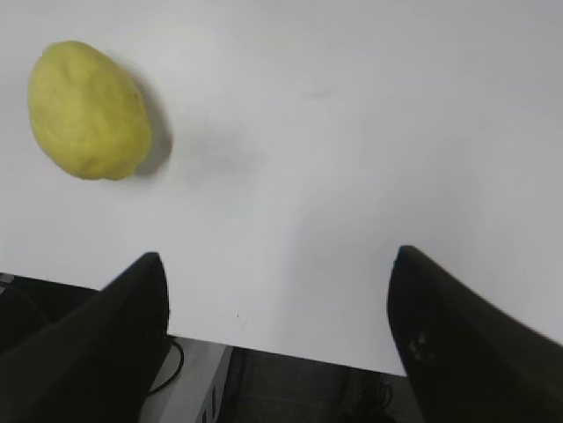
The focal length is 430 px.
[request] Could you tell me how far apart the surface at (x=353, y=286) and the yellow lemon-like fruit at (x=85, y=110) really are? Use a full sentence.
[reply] The 3D distance between the surface at (x=353, y=286) and the yellow lemon-like fruit at (x=85, y=110) comes to 7.4 inches.
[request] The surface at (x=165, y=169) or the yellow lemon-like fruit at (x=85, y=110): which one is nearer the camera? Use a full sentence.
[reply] In the depth comparison of the surface at (x=165, y=169) and the yellow lemon-like fruit at (x=85, y=110), the closer one is the yellow lemon-like fruit at (x=85, y=110).
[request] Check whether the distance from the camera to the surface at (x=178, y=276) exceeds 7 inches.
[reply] Yep
